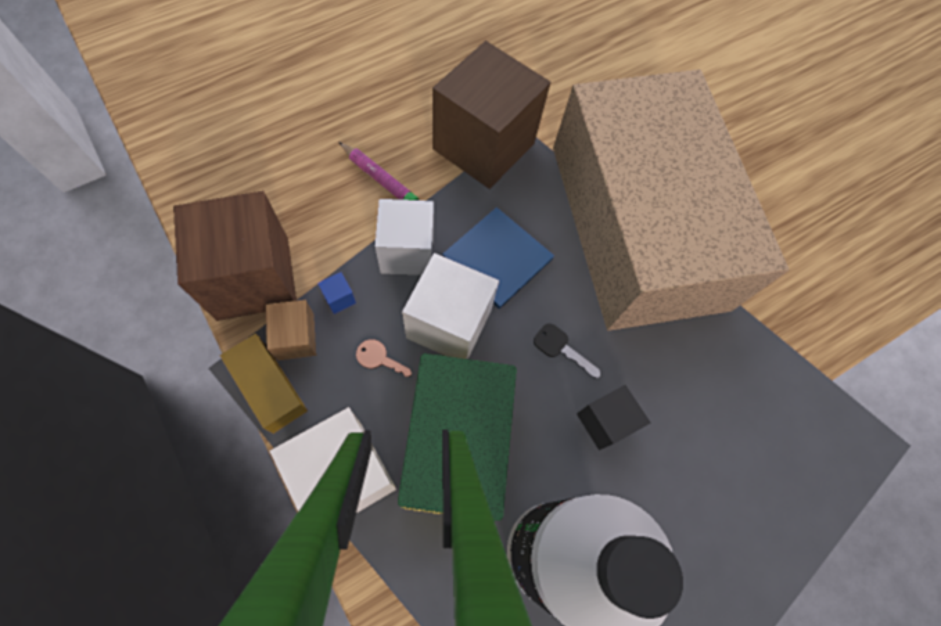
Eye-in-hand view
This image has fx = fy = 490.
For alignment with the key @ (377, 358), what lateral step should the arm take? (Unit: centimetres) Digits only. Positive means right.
-3.7
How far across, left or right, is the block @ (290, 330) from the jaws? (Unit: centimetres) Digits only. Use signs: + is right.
-9.7
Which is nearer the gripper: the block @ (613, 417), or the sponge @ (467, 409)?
sponge
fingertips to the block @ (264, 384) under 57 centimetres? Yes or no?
yes
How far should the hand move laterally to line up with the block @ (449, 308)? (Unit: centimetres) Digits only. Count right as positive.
+1.6
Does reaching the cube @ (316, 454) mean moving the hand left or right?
left
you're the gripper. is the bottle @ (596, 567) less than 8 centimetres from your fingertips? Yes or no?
no
